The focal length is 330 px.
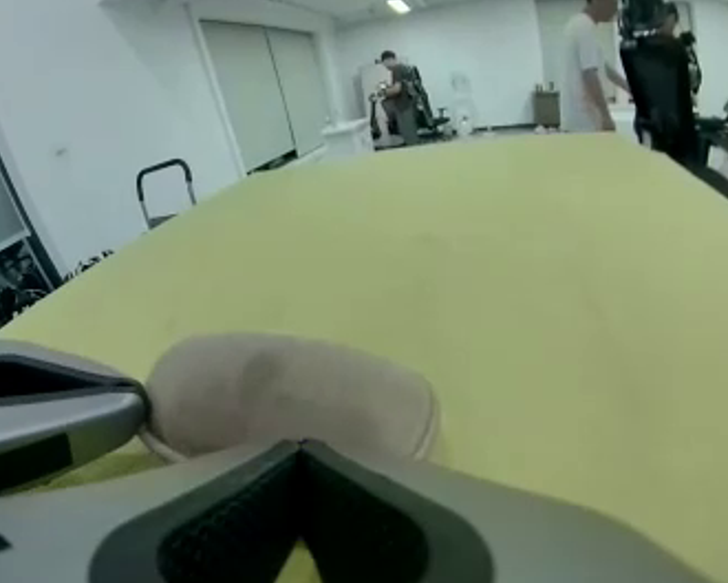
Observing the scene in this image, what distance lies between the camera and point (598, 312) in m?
0.219

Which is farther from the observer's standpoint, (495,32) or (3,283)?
(495,32)

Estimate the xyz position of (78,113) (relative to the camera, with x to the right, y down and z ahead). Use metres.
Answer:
(-2.115, -1.377, 1.763)

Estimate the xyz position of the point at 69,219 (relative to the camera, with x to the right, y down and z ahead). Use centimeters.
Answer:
(-215.1, -53.5, 184.1)

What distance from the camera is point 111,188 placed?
7.021ft

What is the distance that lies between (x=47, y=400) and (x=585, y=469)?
235 millimetres

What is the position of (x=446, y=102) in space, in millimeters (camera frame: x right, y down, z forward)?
(1606, -3415, 5662)

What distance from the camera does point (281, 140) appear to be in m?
4.522

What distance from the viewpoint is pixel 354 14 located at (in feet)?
16.383

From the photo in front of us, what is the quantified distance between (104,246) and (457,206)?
2.772 m

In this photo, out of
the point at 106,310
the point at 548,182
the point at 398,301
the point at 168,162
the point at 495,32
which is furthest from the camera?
the point at 495,32

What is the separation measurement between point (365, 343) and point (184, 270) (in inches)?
11.60

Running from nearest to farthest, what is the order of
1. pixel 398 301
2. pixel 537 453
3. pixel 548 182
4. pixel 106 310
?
pixel 537 453
pixel 398 301
pixel 106 310
pixel 548 182

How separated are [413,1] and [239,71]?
10.737 feet

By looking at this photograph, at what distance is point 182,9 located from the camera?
2.465m

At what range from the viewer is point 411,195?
1.615ft

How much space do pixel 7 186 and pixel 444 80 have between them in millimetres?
6449

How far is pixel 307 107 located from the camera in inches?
200.94

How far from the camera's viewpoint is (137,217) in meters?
2.399

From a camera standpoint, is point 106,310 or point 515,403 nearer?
point 515,403

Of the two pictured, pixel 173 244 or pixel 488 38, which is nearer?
pixel 173 244

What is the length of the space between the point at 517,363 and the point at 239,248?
361mm

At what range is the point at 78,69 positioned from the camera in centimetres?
167.6
